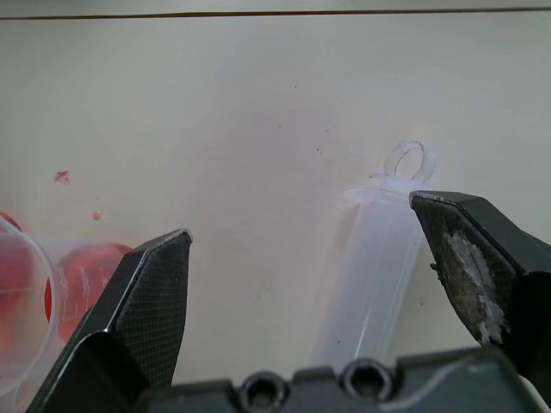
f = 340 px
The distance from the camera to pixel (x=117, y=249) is 21.3 cm.
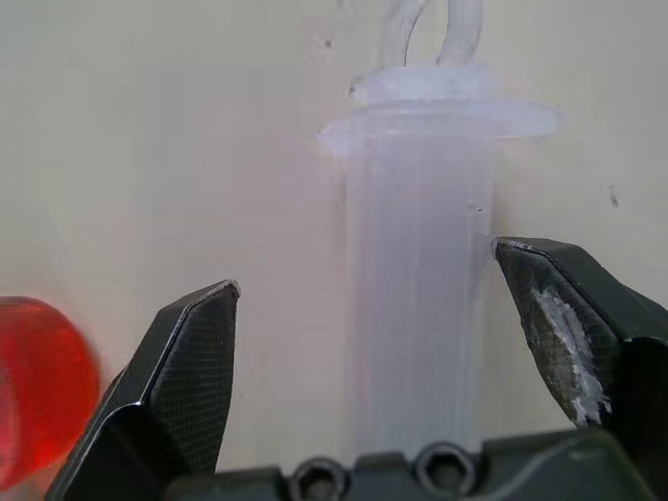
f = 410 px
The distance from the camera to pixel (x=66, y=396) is 15.0 cm.
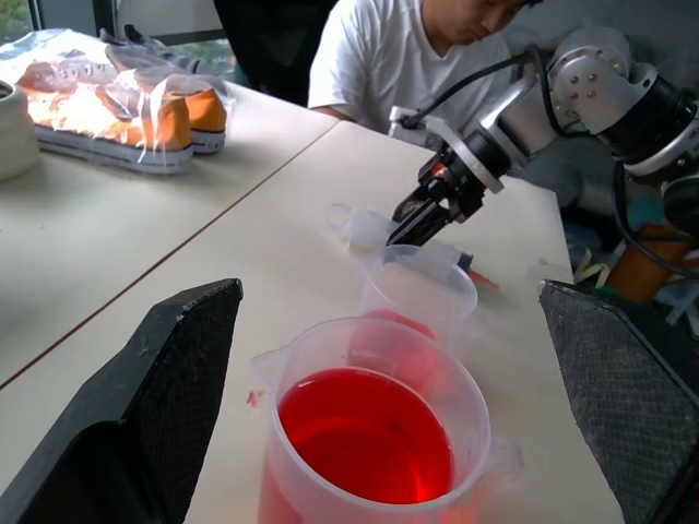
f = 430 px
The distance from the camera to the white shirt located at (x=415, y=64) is 91.1 cm.
